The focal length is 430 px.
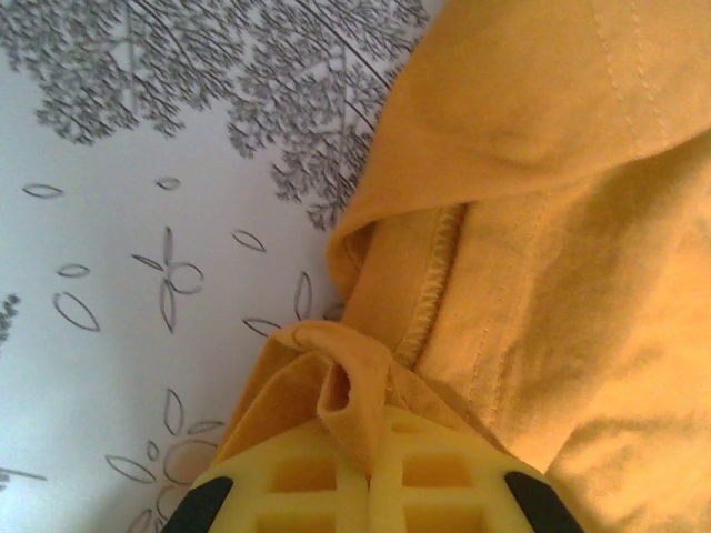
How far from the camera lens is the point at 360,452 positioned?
6.9cm

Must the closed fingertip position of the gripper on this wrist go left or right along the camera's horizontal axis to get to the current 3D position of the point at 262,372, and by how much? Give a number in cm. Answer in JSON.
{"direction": "left", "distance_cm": 2.3}

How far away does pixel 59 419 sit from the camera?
8.5 centimetres

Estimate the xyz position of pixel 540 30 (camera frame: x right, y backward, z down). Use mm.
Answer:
(36, -85, -47)

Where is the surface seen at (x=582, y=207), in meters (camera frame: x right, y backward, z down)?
(0.054, -0.105, -0.015)

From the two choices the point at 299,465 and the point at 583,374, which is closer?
the point at 299,465

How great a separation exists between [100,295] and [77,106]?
3.6cm

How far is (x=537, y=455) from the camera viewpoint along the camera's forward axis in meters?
0.101

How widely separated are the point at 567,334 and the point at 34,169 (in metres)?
0.116

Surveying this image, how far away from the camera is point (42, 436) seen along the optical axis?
0.278 ft

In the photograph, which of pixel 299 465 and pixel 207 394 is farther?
pixel 207 394

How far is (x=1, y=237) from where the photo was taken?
0.078m

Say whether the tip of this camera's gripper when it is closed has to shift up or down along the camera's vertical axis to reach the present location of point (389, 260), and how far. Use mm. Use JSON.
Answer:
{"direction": "up", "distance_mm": 36}

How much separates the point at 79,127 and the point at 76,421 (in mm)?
58

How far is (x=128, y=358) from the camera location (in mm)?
88

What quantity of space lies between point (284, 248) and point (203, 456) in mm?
50

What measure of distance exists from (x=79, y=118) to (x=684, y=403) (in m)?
0.184

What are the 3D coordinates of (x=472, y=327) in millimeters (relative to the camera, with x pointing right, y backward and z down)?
(25, -96, 13)

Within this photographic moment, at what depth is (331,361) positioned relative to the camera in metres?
0.080

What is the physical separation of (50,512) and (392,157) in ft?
0.330

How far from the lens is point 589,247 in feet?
0.342

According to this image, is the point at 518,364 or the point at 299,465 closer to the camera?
the point at 299,465

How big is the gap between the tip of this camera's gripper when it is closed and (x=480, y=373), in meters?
0.028

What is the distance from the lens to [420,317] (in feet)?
0.306

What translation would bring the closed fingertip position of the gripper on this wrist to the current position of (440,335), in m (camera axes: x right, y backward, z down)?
(0.016, 0.000, -0.019)
